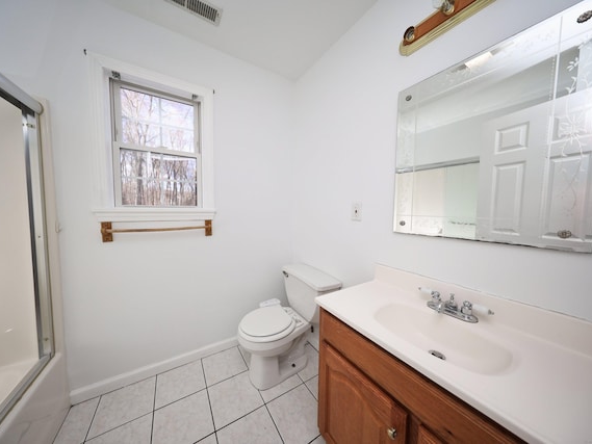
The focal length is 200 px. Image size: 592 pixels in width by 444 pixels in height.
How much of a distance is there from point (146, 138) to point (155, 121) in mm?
150

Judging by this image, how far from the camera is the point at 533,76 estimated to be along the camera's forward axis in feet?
2.46

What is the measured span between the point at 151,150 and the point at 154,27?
77 cm

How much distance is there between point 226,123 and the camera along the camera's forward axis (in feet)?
5.14

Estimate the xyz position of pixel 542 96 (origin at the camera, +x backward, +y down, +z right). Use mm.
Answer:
(-730, -426, 829)

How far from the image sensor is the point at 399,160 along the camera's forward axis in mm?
1119

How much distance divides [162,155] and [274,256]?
120 centimetres

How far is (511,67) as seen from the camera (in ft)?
2.59

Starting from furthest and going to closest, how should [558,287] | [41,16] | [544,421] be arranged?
1. [41,16]
2. [558,287]
3. [544,421]

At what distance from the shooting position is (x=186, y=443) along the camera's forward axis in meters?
1.03

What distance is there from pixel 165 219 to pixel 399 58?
172 cm

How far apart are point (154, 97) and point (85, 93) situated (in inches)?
15.5

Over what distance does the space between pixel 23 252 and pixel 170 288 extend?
763 mm

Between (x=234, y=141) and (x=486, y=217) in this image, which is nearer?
(x=486, y=217)

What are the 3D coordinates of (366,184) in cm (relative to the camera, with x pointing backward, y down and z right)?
(-129, -23, 43)

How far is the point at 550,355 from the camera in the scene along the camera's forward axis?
66 cm

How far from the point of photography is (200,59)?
1.44 meters

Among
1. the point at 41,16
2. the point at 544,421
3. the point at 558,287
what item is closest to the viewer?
the point at 544,421

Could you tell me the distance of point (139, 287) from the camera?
1349 mm

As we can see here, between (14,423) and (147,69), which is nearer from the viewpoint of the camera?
(14,423)

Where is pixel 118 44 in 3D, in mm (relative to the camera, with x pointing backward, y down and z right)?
(-1196, -1085, -1092)

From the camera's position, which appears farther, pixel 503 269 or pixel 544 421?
pixel 503 269

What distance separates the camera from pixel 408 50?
3.51 ft
